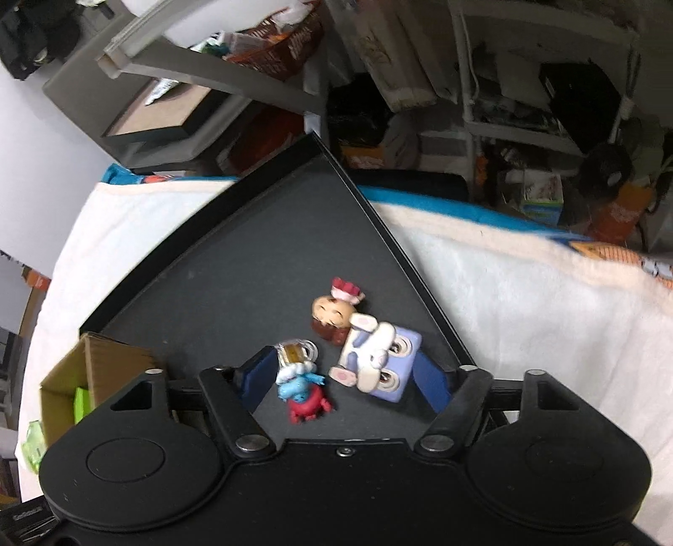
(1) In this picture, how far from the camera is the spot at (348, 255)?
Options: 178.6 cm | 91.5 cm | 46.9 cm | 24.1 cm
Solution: 24.1 cm
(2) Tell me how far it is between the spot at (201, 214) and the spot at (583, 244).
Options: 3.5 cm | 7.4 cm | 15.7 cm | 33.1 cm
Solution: 33.1 cm
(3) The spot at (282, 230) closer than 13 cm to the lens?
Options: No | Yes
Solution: No
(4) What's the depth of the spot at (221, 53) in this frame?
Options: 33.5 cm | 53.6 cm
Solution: 33.5 cm
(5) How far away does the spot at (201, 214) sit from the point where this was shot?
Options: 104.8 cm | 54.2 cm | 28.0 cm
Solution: 28.0 cm
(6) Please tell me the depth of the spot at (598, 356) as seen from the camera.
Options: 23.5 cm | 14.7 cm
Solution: 14.7 cm
